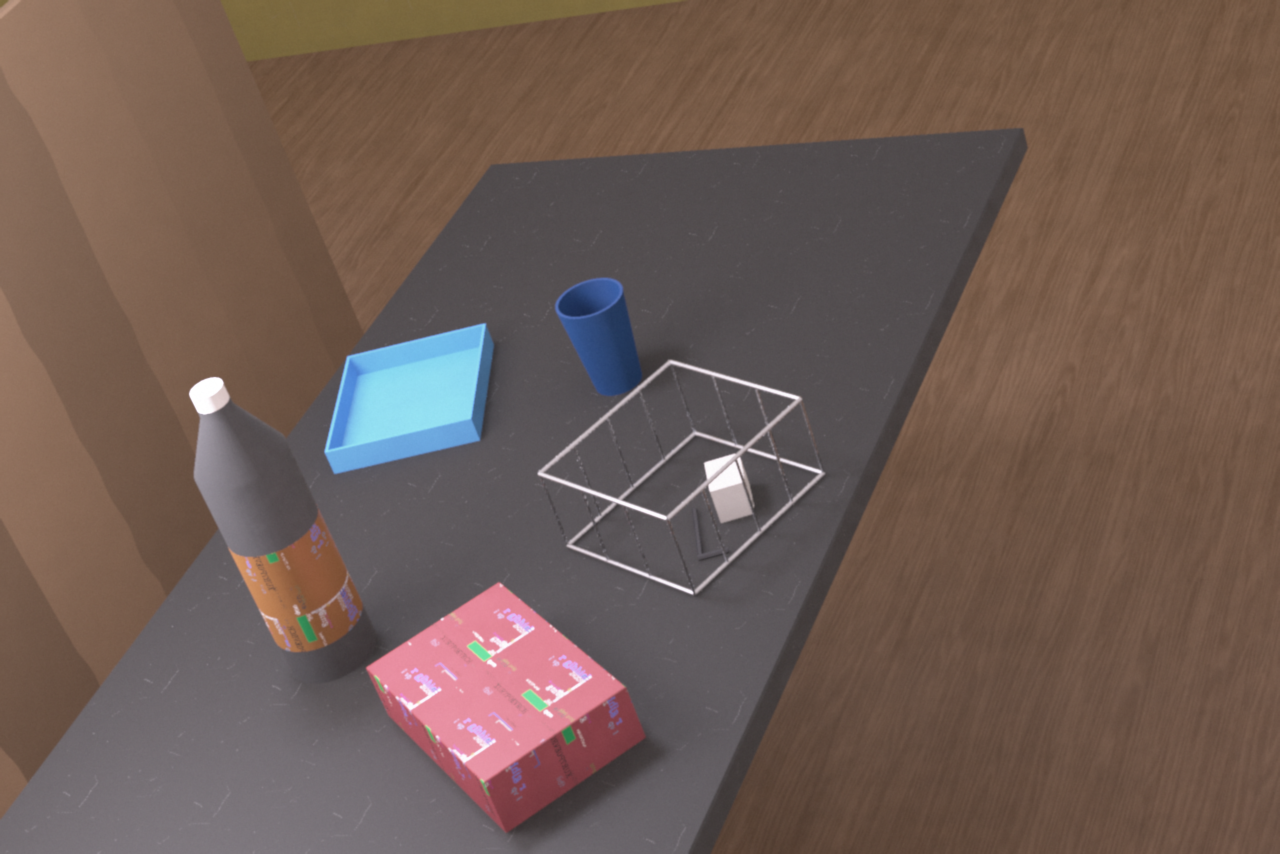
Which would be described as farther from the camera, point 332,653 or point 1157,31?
point 1157,31

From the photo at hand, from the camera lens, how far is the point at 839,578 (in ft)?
10.689

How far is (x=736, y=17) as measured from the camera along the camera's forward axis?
15.877 ft

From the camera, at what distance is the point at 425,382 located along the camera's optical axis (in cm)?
255.4

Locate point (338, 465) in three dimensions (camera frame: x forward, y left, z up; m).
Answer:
(2.456, 0.317, -0.040)

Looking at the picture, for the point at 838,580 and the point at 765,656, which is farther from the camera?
the point at 838,580

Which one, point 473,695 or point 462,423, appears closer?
point 473,695

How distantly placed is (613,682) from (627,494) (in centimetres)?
34.7

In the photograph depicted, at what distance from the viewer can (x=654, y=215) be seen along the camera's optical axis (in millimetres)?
2714

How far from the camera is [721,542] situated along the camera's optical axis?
2.123 m

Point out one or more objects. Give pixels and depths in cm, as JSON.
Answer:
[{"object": "bottle", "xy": [279, 540], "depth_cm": 208.3}, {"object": "block", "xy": [729, 490], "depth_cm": 217.5}]

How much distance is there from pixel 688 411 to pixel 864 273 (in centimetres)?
29.5

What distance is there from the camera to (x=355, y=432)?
2.512m

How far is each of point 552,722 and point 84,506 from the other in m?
0.979

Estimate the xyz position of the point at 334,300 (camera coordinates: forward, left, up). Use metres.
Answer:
(3.173, 0.414, 0.172)

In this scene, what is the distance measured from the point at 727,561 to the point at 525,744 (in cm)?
30.6

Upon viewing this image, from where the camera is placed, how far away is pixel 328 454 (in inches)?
96.39

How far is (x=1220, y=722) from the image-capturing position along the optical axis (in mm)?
2824
